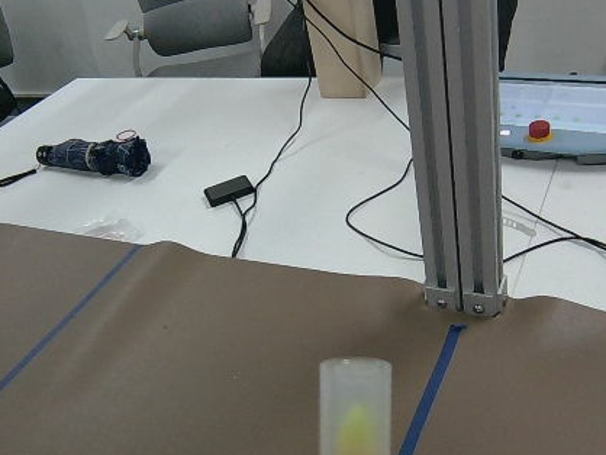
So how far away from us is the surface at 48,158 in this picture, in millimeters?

1269 millimeters

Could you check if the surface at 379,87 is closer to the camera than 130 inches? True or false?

true

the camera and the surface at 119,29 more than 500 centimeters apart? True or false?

false

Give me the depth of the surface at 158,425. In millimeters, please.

563 millimeters

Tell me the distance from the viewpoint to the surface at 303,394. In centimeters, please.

55.9 centimeters

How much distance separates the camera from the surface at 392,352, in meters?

0.577 meters

